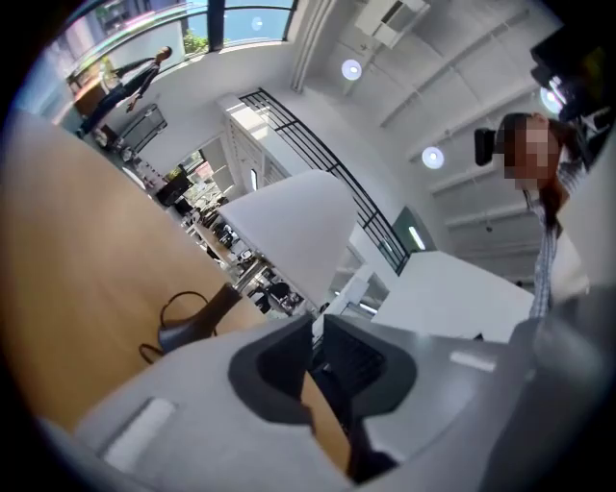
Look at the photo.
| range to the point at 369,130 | 3.31 m |
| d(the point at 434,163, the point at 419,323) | 3.56 m |
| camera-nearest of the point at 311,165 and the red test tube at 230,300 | no red test tube in view |
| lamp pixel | 288,231 |
